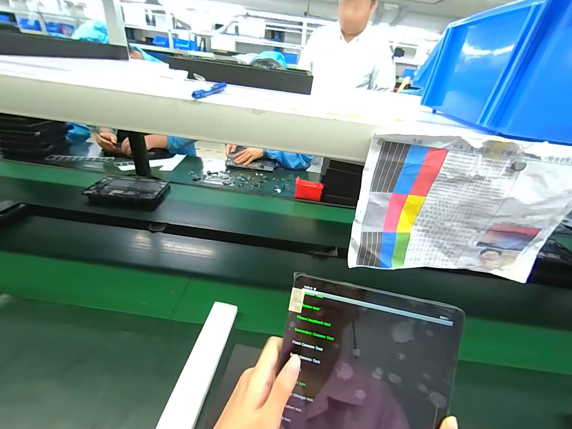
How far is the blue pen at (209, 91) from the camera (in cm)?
36.8
